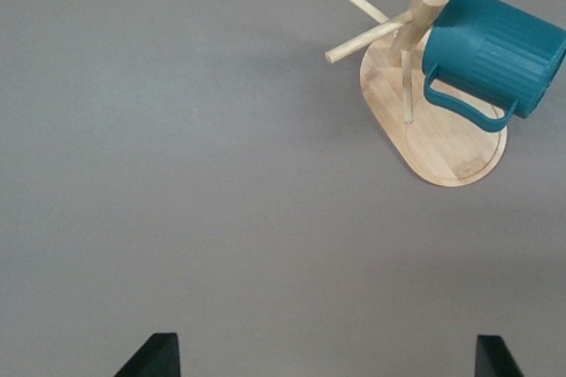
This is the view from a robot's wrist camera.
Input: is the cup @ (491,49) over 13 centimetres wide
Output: No.
